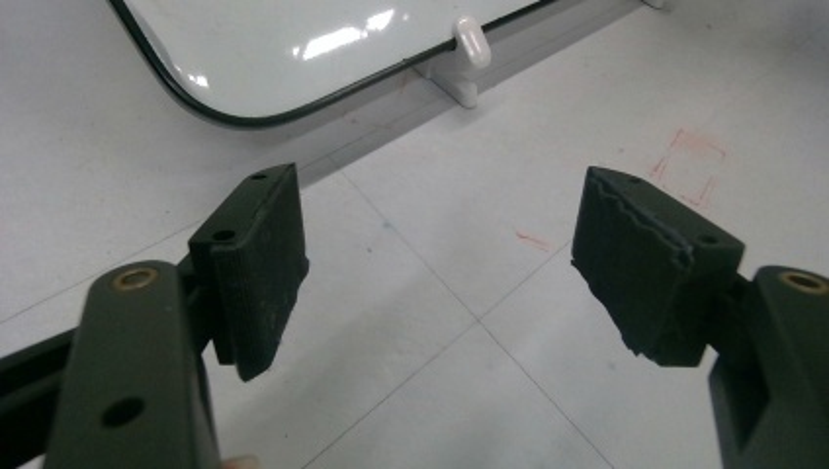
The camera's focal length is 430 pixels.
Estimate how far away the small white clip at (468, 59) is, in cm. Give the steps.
Real size ≈ 3.1 cm
Edge pixels: (444, 88), (486, 39)
Size in the image = √((486 − 444)² + (88 − 39)²) = 65 px
Distance from the camera = focal length × real size ÷ size in the image = 430 × 3.1 ÷ 65 = 20.5 cm
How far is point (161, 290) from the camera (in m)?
0.07
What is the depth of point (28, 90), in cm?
18.2
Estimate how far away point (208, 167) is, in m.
0.17
